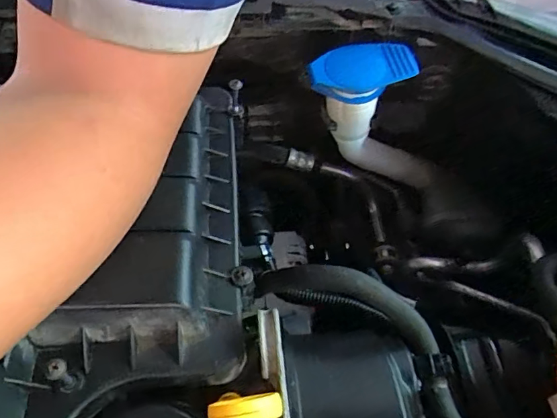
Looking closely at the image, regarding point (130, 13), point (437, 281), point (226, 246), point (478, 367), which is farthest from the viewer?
point (437, 281)

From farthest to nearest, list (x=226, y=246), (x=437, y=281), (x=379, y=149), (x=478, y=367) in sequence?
(x=379, y=149) > (x=437, y=281) > (x=478, y=367) > (x=226, y=246)

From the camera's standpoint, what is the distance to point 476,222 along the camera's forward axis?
547mm

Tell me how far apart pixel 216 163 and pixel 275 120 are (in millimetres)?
279

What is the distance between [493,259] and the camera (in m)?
0.502

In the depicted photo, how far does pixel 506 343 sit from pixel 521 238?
117 mm

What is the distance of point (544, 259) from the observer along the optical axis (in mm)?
421

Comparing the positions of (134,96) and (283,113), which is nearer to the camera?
(134,96)

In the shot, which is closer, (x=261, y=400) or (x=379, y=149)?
(x=261, y=400)

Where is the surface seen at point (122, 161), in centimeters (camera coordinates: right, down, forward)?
(-6.6, -2.0, 20.3)

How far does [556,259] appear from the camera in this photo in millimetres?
407

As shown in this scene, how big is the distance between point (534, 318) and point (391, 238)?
8.57 inches

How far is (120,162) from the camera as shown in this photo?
7.95 inches

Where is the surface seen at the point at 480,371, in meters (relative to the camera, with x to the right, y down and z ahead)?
(0.158, 0.128, 0.376)

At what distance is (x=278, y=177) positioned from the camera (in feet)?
1.926

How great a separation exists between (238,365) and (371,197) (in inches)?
17.32

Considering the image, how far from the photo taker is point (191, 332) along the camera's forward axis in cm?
24.1

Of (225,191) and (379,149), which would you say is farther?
(379,149)

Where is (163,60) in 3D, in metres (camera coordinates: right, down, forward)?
(-0.049, -0.064, 0.205)

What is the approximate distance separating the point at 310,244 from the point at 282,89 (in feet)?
0.627

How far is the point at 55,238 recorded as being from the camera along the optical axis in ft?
0.607

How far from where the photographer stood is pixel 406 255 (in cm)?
60.0

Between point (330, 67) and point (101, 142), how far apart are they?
0.985ft
